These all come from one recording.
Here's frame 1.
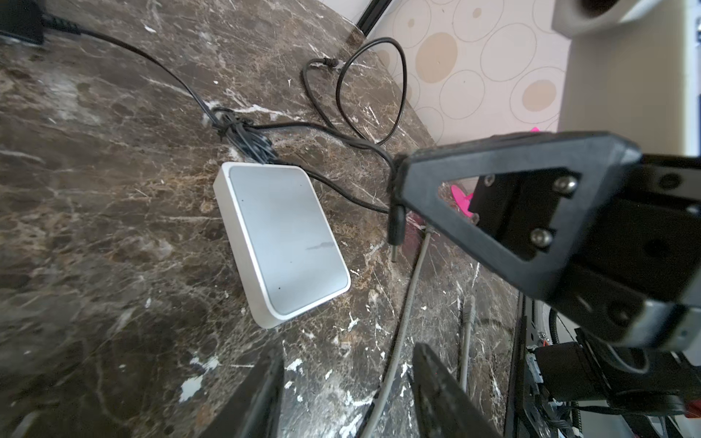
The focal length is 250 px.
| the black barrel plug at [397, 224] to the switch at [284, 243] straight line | 9 cm |
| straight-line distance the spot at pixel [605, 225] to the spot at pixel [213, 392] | 19 cm |
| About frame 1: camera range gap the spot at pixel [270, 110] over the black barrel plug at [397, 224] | 15 cm |
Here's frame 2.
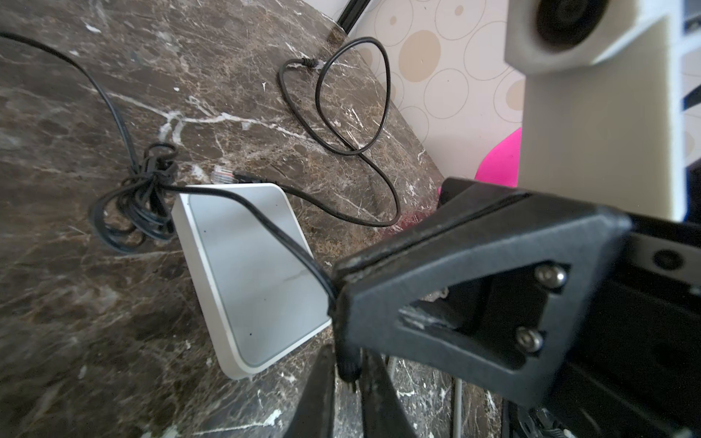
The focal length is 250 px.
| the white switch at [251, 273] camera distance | 14 cm |
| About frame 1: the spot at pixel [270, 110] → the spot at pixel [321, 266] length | 17 cm |
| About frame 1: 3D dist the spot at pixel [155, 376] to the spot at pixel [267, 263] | 7 cm |
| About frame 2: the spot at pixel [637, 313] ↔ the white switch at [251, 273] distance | 16 cm |
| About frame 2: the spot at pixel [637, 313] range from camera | 7 cm |
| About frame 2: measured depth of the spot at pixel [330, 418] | 6 cm |
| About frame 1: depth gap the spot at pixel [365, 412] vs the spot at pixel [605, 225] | 7 cm |
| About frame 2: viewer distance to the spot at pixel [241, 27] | 31 cm |
